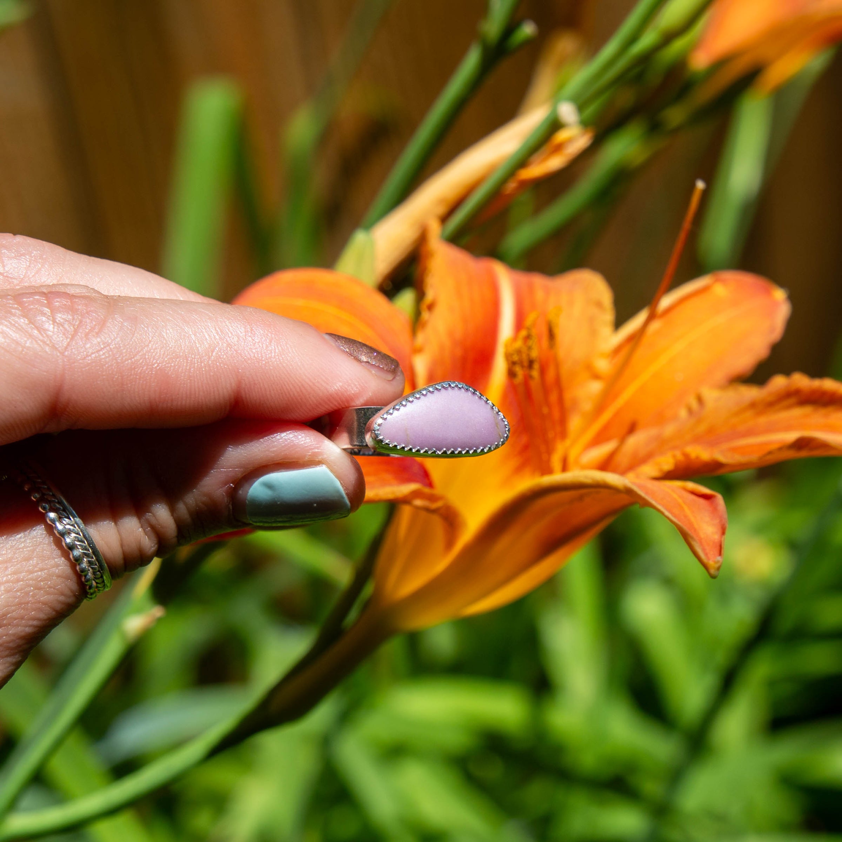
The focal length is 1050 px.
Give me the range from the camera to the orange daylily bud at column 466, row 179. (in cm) 17.7
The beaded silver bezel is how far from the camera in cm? 13.2
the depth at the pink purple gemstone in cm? 13.2
